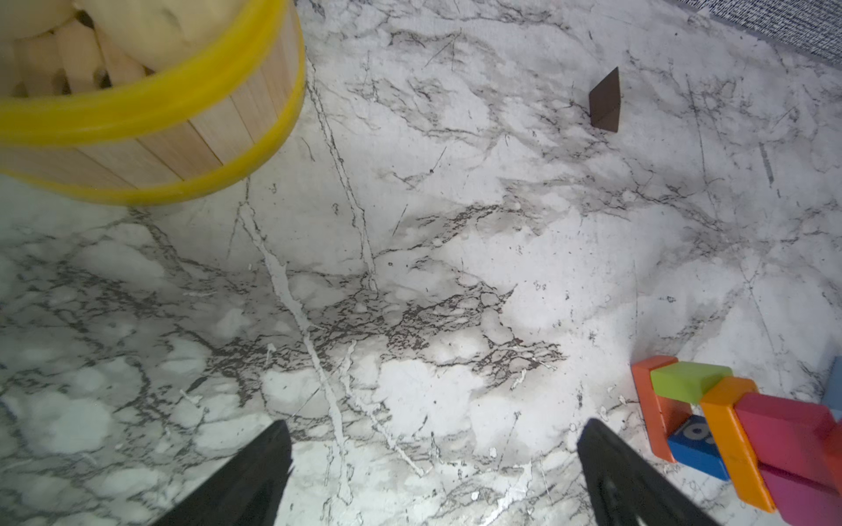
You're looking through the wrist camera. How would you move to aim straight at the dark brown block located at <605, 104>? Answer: Translate 5.4 inches right and 3.7 inches up.
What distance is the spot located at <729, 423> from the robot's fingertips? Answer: Distance is 6.9 inches.
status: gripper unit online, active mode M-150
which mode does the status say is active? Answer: the active mode is M-150.
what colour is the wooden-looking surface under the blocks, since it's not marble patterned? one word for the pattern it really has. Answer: marble
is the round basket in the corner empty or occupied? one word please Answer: occupied
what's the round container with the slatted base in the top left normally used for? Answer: it looks like a steamer basket, which is normally used for steaming food like buns or dumplings.
